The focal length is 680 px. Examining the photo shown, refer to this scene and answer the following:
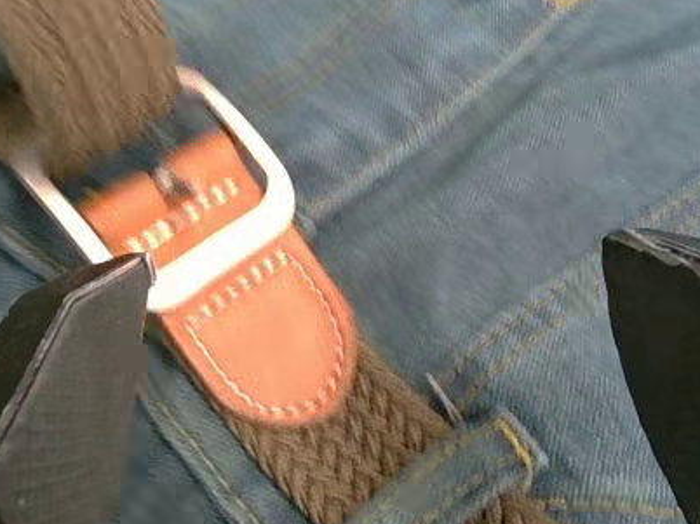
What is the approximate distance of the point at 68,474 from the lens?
7.1 centimetres

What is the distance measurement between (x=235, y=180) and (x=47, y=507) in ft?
0.295

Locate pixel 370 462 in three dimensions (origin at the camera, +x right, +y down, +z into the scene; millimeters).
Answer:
(4, 37, 128)

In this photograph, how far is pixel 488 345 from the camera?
0.146 m

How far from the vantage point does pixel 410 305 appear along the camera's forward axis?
0.496 feet

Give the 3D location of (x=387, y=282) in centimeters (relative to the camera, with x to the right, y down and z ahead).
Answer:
(0.8, 0.4, 15.4)

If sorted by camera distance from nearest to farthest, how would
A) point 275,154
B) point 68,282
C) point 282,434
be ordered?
point 68,282, point 282,434, point 275,154

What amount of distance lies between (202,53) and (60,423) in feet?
0.451

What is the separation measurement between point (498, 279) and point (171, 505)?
8.3 cm

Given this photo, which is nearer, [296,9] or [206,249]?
[206,249]

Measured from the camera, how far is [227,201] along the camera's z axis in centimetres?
14.3

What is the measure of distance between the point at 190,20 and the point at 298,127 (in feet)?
0.172

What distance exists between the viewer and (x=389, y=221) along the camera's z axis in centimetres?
16.2

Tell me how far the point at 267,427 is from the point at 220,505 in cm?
1.6

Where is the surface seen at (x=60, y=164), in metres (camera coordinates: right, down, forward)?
(-0.059, -0.020, 0.138)

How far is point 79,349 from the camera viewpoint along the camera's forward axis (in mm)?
74

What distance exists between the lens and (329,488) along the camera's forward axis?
0.124m

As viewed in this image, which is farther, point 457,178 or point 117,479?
point 457,178

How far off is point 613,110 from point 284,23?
0.316 ft

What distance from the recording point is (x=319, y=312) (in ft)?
0.463

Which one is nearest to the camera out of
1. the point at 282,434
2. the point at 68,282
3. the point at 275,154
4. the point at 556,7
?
the point at 68,282

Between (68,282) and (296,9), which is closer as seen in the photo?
(68,282)

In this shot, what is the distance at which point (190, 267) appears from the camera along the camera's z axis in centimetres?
13.5
